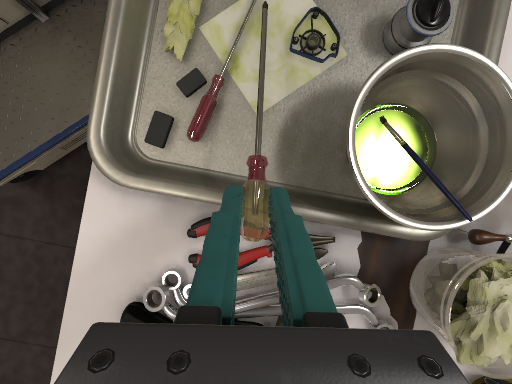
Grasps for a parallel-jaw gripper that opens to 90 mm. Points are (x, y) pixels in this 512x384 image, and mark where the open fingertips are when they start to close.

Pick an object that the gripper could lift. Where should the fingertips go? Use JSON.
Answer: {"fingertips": [[154, 153], [168, 108]]}

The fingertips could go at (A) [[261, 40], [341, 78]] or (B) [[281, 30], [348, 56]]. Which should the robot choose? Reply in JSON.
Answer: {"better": "B", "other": "slips"}

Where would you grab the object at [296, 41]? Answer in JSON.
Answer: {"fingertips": [[288, 20], [344, 61]]}

